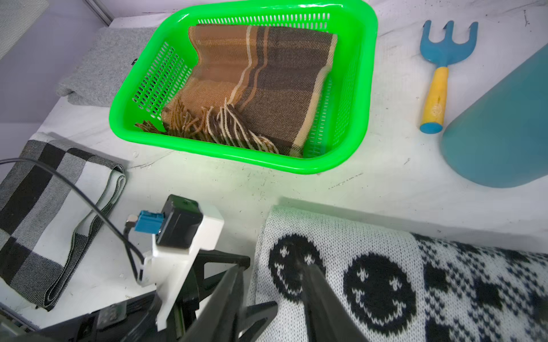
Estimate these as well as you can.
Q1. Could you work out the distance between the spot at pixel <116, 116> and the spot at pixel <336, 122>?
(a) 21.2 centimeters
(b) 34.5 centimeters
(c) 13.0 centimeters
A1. (b)

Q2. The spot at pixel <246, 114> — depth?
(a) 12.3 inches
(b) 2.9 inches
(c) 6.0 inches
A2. (a)

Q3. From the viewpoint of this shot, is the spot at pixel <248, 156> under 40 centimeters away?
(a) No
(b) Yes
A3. (b)

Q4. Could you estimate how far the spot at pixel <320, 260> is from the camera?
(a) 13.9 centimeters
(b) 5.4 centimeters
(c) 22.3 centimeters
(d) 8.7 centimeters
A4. (c)

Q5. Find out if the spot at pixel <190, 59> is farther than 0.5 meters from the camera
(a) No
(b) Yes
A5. (a)

